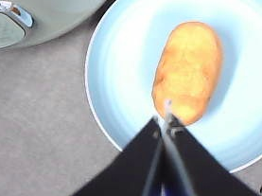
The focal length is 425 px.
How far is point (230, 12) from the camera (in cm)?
42.5
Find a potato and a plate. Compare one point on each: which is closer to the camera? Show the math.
Potato: pixel (187, 68), depth ~ 35.6 cm
Plate: pixel (261, 47), depth ~ 41.2 cm
Compare the depths: 35.6 < 41.2
Answer: potato
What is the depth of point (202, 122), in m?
0.39
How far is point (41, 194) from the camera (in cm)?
39.1
